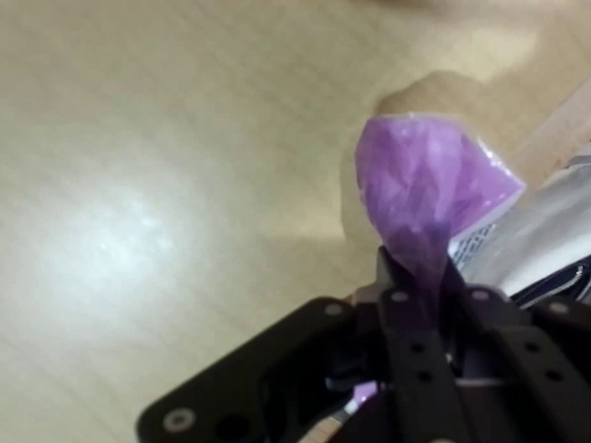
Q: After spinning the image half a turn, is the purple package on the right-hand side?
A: no
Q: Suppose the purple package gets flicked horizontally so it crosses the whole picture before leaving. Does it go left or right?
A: left
